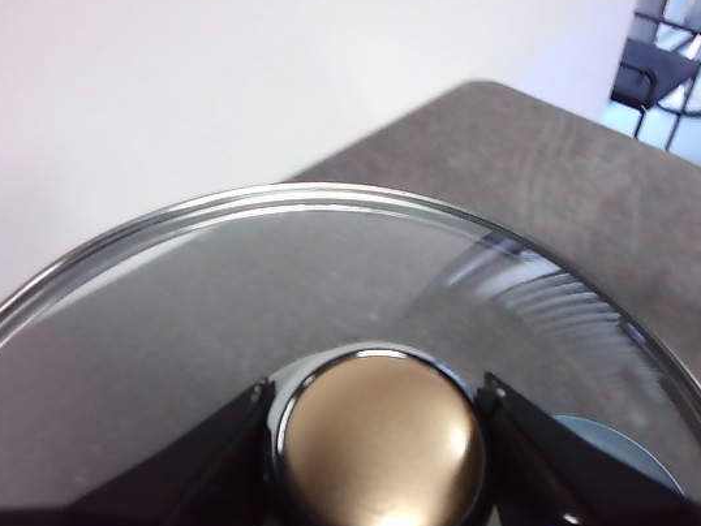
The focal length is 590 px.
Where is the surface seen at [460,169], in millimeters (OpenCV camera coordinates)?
(168, -142, 898)

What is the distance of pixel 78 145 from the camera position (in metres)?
0.647

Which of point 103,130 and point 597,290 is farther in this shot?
point 103,130

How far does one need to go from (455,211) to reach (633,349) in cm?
7.9

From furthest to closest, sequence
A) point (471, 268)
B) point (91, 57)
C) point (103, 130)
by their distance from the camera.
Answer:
point (103, 130)
point (91, 57)
point (471, 268)

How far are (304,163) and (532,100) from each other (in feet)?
1.434

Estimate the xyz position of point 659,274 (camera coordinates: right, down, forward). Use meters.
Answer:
(0.384, 0.014, 0.721)

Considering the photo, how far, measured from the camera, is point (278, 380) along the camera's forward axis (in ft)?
0.409

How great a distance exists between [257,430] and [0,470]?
1.636ft

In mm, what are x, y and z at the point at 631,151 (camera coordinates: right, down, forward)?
(439, -174, 914)

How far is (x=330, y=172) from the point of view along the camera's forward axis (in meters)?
0.908

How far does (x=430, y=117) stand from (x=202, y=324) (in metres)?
0.596

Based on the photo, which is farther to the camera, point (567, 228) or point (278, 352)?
point (567, 228)

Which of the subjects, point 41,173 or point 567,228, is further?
point 567,228

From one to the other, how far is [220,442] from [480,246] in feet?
0.503

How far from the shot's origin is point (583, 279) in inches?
8.19

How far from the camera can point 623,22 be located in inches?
57.36

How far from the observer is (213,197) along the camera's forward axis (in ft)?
0.699

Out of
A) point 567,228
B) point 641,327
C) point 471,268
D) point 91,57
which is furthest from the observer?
point 567,228

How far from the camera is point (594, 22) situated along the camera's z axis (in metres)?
1.343

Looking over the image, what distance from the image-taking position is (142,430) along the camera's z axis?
54.4 cm

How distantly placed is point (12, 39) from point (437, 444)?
1.967 ft

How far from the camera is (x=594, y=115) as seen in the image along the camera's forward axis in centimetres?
164.5
